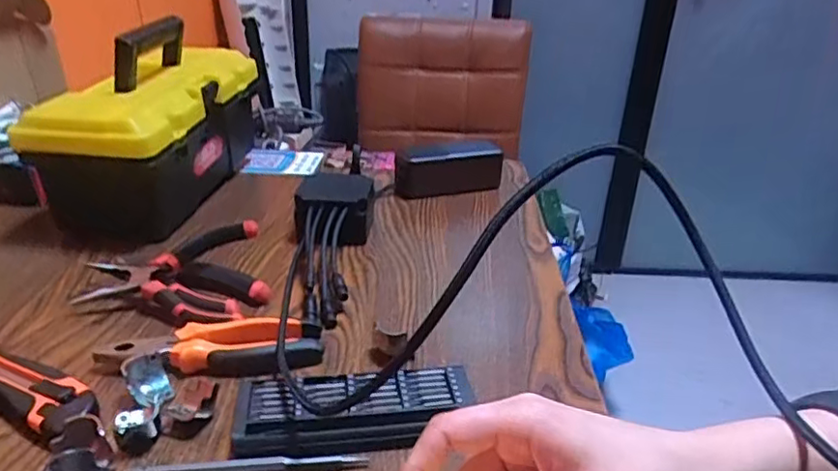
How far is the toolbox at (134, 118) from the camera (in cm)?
72.3
